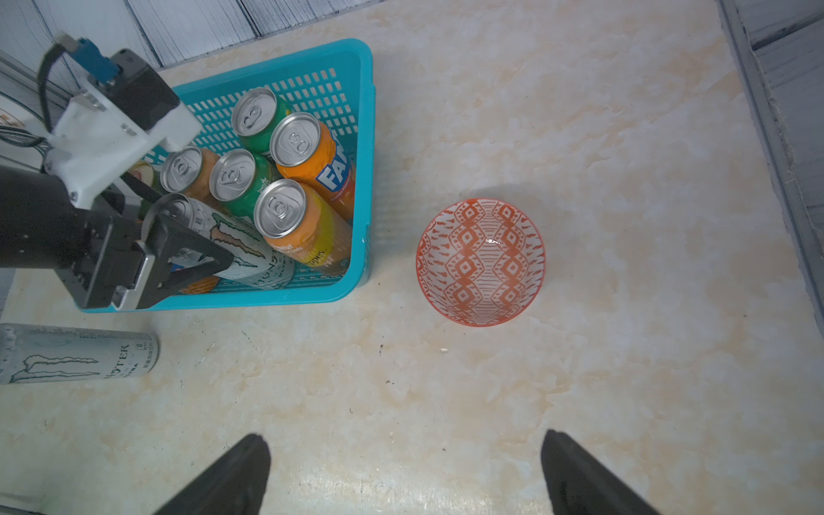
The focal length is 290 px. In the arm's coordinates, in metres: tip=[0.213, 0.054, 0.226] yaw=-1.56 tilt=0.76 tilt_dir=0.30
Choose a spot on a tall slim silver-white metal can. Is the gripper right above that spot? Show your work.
Tall slim silver-white metal can: pixel (235, 242)
Spot straight below the gripper: (461, 382)
Offset right in the picture ~ -0.199 m
Offset up in the picture ~ 0.119 m
Picture right, in the arm's axes = (cos(yaw), sin(yaw)) = (cos(-1.56), sin(-1.56)) = (0.011, -1.000)
Picture up, in the arm's axes = (-sin(yaw), cos(yaw)) = (1.000, 0.011)
Move = offset right * picture right + offset up * picture up = -0.199 * (0.011, -1.000) + 0.119 * (1.000, 0.011) = (0.117, 0.200) m
Goal = tip + move = (0.213, 0.054) + (0.117, 0.200) = (0.330, 0.254) m
Distance to move = sqrt(0.117**2 + 0.200**2) = 0.232 m
Lined up (within 0.02 m)? 0.232 >= 0.02, so no
